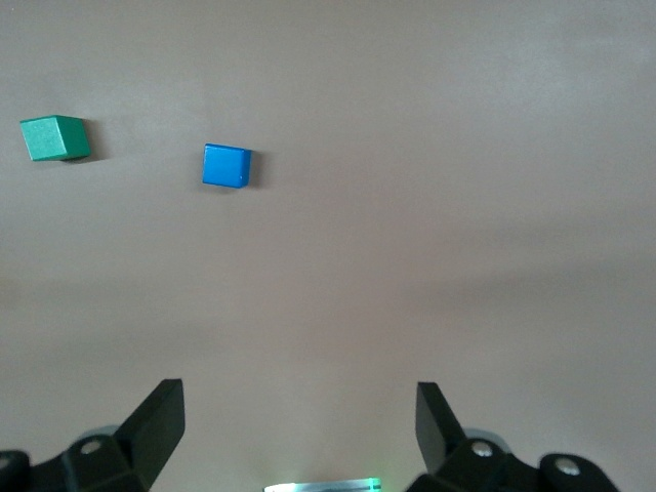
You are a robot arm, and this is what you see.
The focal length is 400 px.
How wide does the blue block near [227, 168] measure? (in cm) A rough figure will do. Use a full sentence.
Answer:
The span of the blue block near [227, 168] from edge to edge is 6 centimeters.
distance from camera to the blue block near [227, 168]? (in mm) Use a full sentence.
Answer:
From the viewpoint of this photo, the blue block near [227, 168] is 496 millimeters away.
